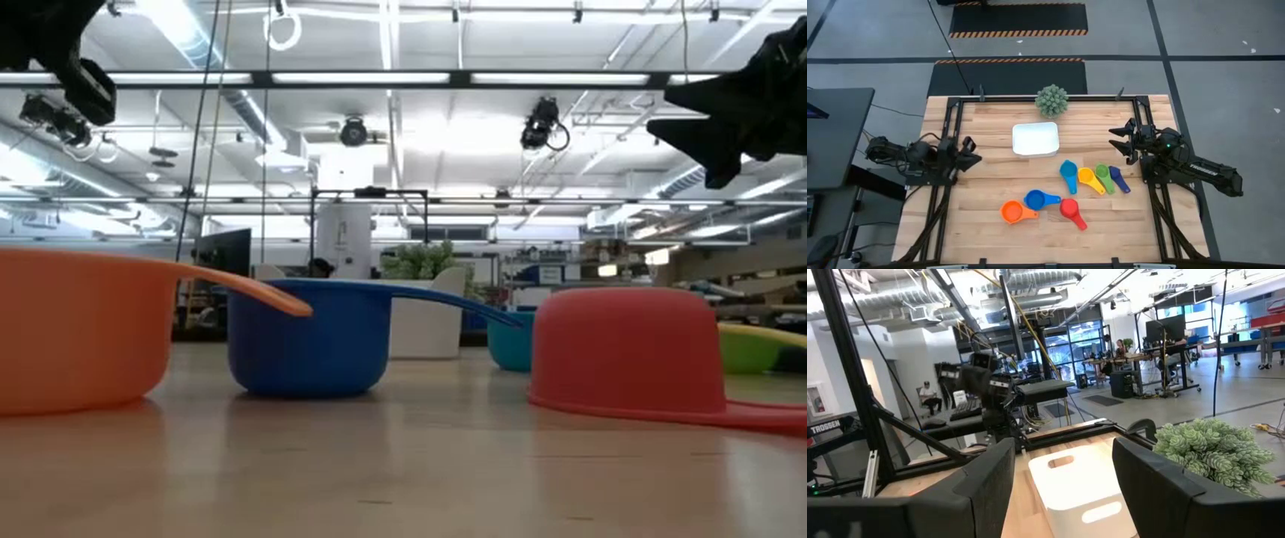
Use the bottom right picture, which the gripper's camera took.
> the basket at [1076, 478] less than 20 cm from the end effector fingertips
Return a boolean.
False
